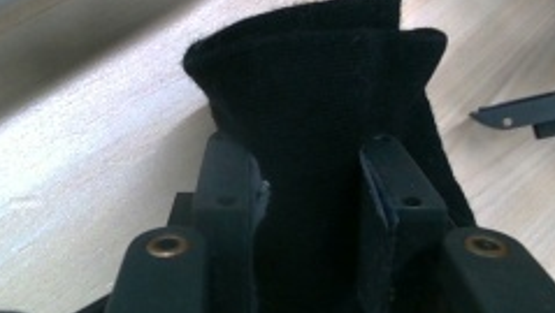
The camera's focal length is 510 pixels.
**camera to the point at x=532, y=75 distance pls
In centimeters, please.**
20.8 cm.

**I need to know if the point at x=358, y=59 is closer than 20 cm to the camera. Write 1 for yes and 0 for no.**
1

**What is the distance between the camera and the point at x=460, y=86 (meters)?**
0.194 m.

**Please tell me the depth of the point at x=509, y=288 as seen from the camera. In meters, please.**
0.064 m.

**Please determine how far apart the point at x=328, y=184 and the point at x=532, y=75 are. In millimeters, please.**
152 mm.

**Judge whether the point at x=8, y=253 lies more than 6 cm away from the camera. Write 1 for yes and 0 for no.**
1

